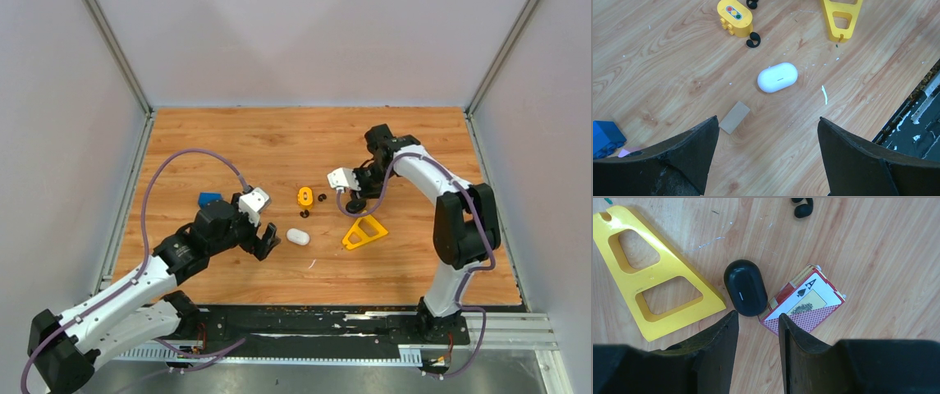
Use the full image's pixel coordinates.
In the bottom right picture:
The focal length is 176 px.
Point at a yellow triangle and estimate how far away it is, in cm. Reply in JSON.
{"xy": [654, 288], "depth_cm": 18.6}
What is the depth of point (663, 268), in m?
0.17
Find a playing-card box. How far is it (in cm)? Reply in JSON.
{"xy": [803, 302], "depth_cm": 20.6}
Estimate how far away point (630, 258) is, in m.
0.17
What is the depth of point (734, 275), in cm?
17.5
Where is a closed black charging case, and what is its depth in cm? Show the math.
Location: (745, 288)
Edges: (736, 260), (754, 315)
Apparent size = √((754 - 736)² + (315 - 260)²) = 58 px
Real size ≈ 6.4 cm
Distance from the camera = focal length × real size / apparent size = 176 × 6.4 / 58 = 19.4 cm
